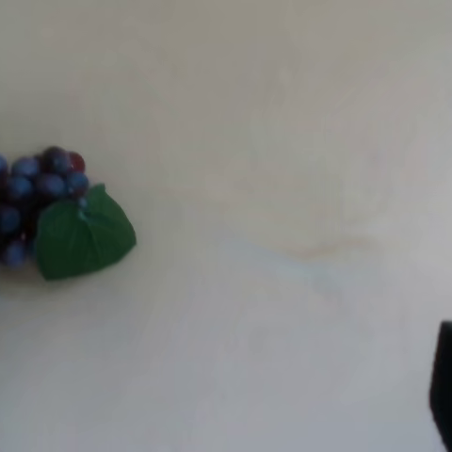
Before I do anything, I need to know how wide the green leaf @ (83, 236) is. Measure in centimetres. about 6.4 cm
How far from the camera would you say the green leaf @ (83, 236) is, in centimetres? about 36.2 cm
